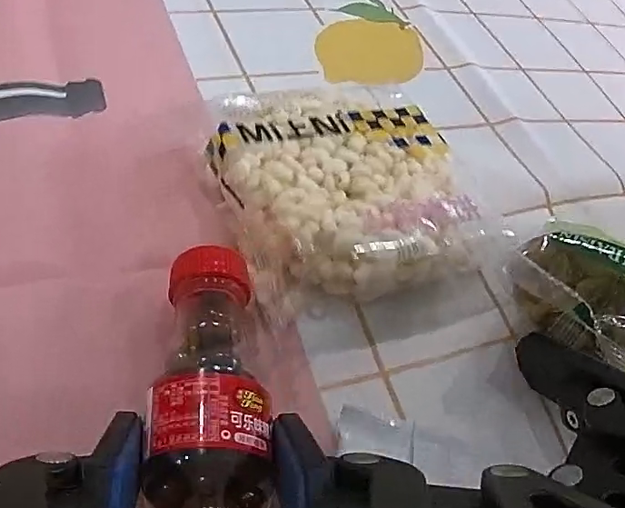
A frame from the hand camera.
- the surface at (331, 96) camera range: 23.0 centimeters
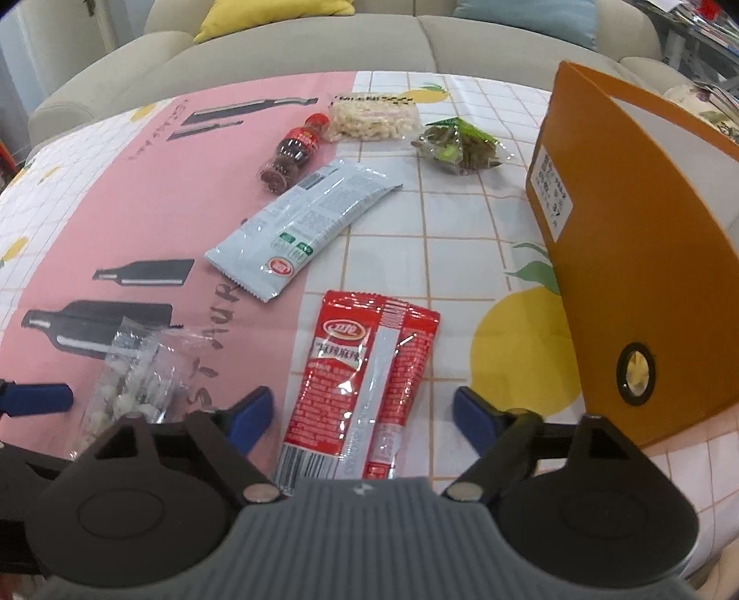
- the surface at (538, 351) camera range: 16.7 centimeters
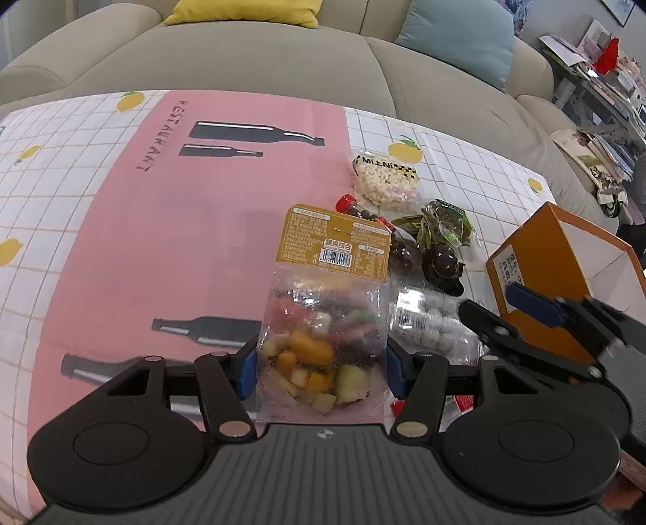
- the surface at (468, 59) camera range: 76.6 centimeters
